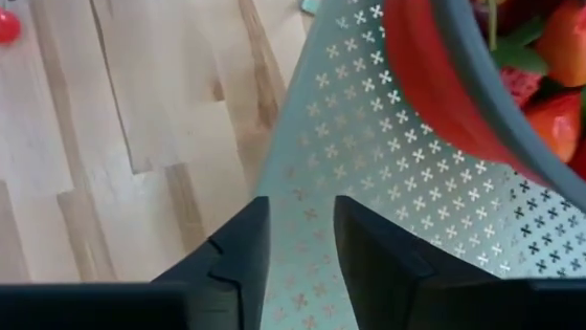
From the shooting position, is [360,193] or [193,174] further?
[193,174]

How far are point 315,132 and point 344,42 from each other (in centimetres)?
5.0

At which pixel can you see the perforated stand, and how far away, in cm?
(364,189), 17.4 cm

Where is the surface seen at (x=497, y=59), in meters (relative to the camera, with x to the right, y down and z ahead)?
(0.074, -0.039, 0.126)

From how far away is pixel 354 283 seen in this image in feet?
0.30

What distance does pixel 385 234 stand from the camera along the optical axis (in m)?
0.08

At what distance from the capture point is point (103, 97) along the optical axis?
0.861 ft

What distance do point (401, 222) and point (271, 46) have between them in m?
0.20

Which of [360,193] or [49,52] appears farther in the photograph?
[49,52]

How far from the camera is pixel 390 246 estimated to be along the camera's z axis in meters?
0.07

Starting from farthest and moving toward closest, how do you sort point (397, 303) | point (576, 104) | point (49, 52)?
point (49, 52)
point (576, 104)
point (397, 303)

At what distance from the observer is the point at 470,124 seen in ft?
0.40

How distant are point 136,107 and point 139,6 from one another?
0.09m

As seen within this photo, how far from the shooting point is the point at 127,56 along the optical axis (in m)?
0.27

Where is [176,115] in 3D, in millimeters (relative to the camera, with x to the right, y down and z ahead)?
(-97, -41, 278)

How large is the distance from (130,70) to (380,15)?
20.0 centimetres

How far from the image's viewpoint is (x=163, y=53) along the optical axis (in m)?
0.28

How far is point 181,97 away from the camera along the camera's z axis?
280 millimetres
